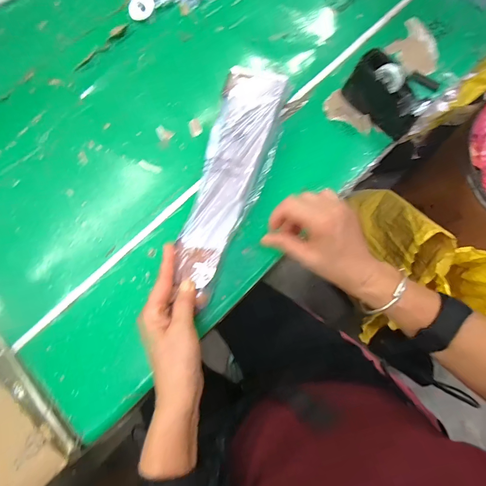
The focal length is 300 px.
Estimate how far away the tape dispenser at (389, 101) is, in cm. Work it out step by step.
Endpoints: (354, 68), (421, 113)
Physical size ≈ 11.4 cm
Size in the image = √((421 - 354)² + (113 - 68)²) = 81 px
Distance = focal length × physical size / size in the image = 300 × 11.4 / 81 = 42.2 cm
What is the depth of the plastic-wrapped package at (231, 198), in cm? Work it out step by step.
Endpoints: (269, 72), (197, 306)
Physical size ≈ 32.5 cm
Size in the image = √((269 - 197)² + (306 - 72)²) = 245 px
Distance = focal length × physical size / size in the image = 300 × 32.5 / 245 = 39.8 cm
